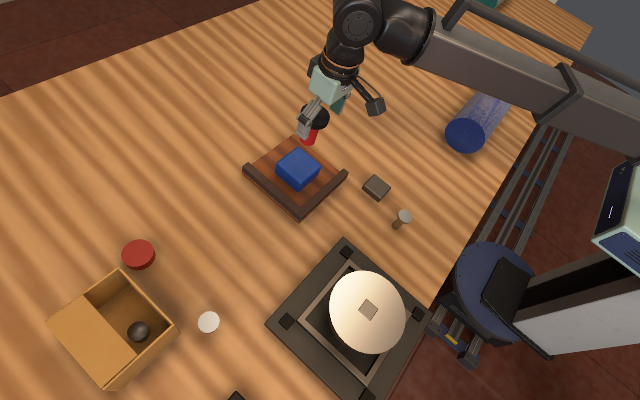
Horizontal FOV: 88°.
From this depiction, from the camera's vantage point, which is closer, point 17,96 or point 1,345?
point 1,345

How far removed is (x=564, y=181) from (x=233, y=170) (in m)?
2.42

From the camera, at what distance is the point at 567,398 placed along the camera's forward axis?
1515 millimetres

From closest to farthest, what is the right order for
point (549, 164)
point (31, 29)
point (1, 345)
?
point (1, 345), point (31, 29), point (549, 164)

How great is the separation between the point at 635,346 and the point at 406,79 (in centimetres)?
190.1

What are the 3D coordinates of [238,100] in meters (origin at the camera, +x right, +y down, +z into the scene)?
(-0.228, -0.279, 0.928)

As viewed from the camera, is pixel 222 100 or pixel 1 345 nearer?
pixel 1 345

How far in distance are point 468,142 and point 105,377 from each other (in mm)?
1010

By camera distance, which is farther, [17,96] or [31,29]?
[31,29]

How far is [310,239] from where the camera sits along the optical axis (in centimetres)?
76.5

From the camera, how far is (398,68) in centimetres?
119.0

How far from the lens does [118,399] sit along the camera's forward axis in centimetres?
53.8

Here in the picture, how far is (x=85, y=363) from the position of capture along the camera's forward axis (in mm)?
475

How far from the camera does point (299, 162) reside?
0.80 m

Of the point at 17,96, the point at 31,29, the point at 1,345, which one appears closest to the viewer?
the point at 1,345

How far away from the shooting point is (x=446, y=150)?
3.380ft

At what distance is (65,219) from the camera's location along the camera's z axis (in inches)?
25.92

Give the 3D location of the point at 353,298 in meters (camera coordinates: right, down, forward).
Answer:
(0.063, 0.184, 0.620)

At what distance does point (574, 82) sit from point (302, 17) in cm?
94.5

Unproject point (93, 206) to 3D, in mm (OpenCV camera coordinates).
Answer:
(-467, 13, 684)

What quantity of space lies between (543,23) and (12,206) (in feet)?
7.31

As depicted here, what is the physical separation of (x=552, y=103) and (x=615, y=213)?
483mm

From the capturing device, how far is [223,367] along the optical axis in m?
0.59
